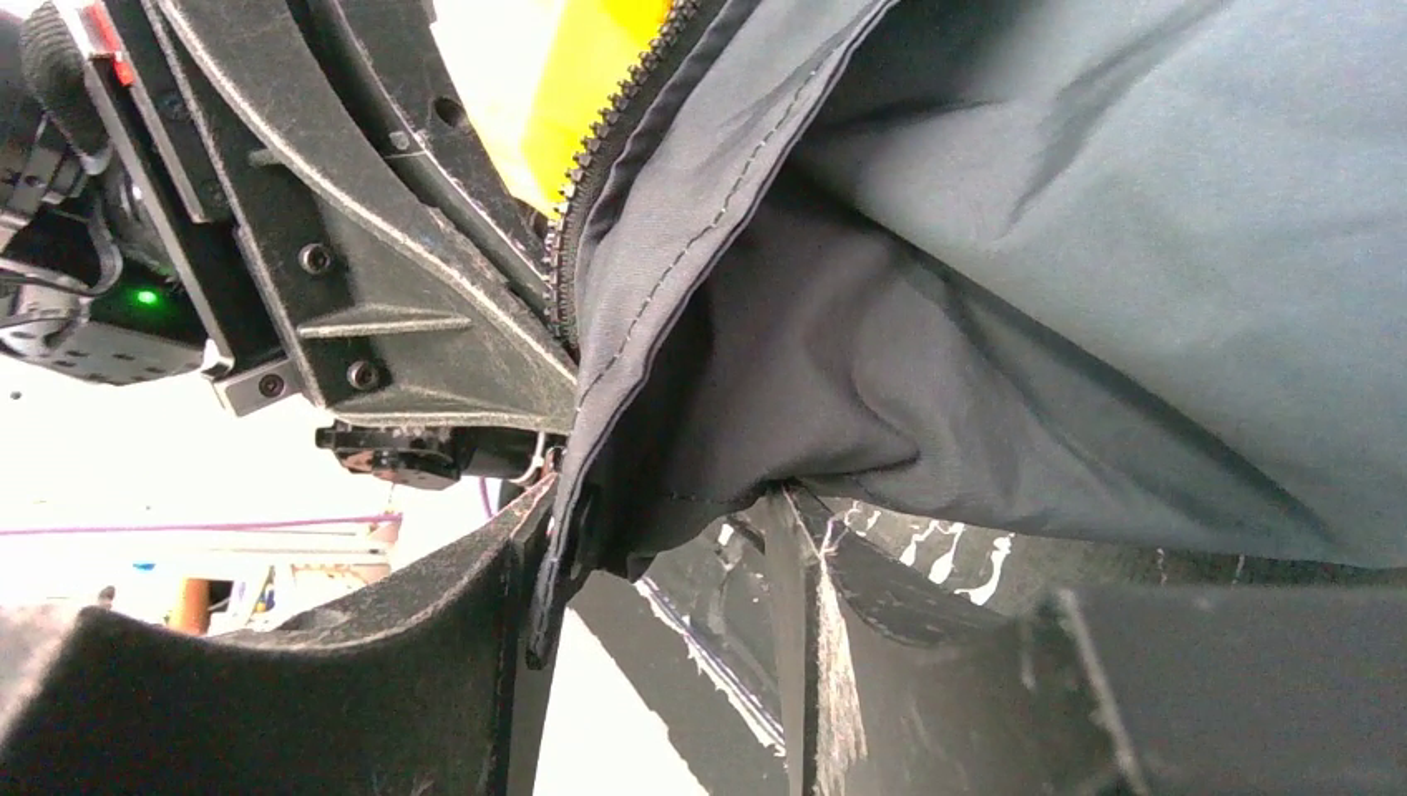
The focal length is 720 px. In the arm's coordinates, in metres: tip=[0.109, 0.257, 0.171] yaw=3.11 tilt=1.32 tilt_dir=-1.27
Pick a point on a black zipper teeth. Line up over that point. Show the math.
Black zipper teeth: pixel (569, 214)
Spot straight below the gripper: (1046, 533)
Gap right in the image ≈ 0.013 m (measured parallel to the ground, though from here the point appears left of the landing spot)
Gap up in the image ≈ 0.047 m
Image right, in the arm's axes = (cos(yaw), sin(yaw)) = (cos(3.11), sin(3.11)) = (-1.000, 0.032)
Image up, in the arm's axes = (-sin(yaw), cos(yaw)) = (-0.032, -1.000)
Move = gap right × image right + gap up × image up = 0.013 × (-1.000, 0.032) + 0.047 × (-0.032, -1.000) = (-0.015, -0.047) m
New position = tip + move = (0.109, 0.257) + (-0.015, -0.047) = (0.094, 0.210) m
Length of the move = √((-0.015)² + (-0.047)²) = 0.049 m
Already lined up (within 0.02 m)? 0.049 ≥ 0.02, so no
